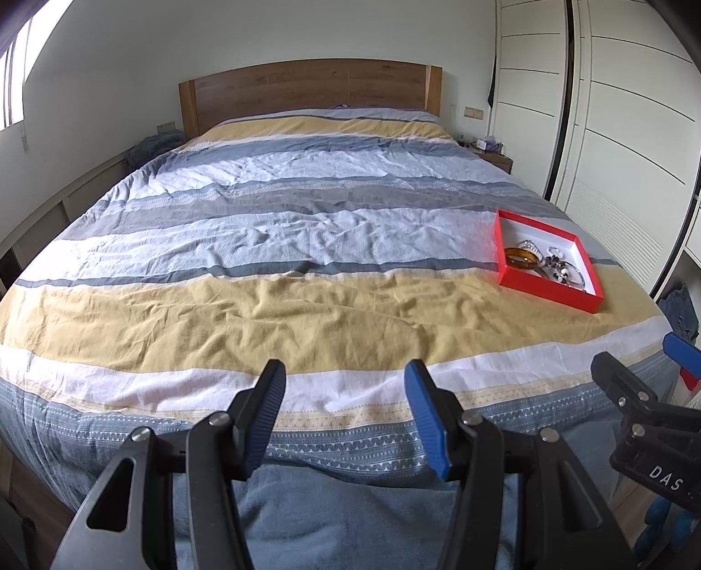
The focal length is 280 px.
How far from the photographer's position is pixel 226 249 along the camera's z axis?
0.443 meters

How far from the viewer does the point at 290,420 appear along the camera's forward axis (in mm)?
220

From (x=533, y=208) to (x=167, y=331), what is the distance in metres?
0.883

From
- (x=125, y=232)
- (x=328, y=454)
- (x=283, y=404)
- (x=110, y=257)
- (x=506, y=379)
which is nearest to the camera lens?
(x=328, y=454)

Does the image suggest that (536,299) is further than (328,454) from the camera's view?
Yes

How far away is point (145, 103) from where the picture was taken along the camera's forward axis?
1.346 metres

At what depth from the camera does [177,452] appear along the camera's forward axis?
0.060m

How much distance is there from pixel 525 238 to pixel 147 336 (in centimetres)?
69.3

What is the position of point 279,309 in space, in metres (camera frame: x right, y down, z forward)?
(-0.086, 0.029, 0.332)

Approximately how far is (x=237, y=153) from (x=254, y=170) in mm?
343

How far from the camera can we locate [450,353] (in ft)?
0.973

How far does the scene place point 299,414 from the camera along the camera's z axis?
0.225m

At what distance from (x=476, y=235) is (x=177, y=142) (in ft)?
6.599

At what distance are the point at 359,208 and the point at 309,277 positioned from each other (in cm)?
24.0

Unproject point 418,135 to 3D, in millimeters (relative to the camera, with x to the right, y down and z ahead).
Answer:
(383, -842, 1376)

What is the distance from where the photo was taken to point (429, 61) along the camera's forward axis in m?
1.484

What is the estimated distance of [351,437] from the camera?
0.690 feet

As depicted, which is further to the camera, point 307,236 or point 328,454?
point 307,236

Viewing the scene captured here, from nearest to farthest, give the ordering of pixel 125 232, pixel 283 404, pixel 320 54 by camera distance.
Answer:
pixel 283 404
pixel 125 232
pixel 320 54

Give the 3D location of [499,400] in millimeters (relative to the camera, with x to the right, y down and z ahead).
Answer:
(150, 114, 233)

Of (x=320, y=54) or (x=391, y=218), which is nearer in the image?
(x=391, y=218)

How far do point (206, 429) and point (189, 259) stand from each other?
17.12 inches

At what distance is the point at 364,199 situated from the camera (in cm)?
60.7
